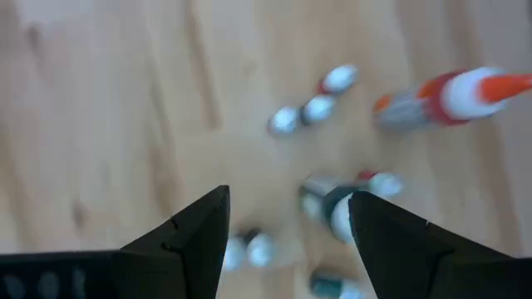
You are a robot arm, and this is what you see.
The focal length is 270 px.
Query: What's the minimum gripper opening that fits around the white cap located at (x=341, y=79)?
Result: About 1.8 centimetres
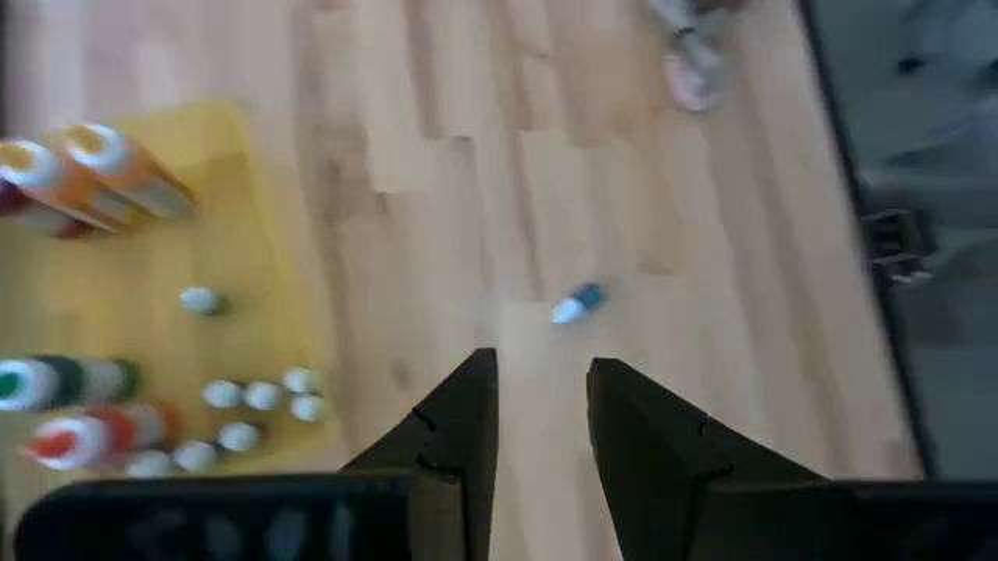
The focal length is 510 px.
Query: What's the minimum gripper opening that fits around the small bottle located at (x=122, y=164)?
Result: About 3.3 centimetres
